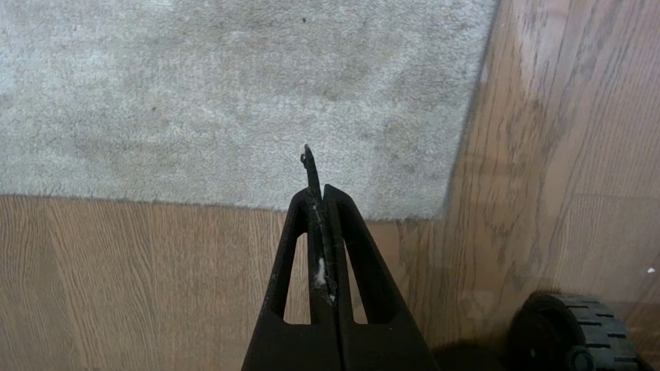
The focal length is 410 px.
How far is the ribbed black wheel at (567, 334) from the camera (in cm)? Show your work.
Actual size ≈ 13.6 cm
Edge pixels: (509, 333), (627, 336)
Size in the image = sqrt((627 - 509)^2 + (336 - 333)^2) = 118 px
Depth = focal length * actual size / size in the image = 410 * 13.6 / 118 = 47.3 cm
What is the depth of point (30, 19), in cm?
40.1
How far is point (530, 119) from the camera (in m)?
0.44
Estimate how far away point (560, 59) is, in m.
0.41
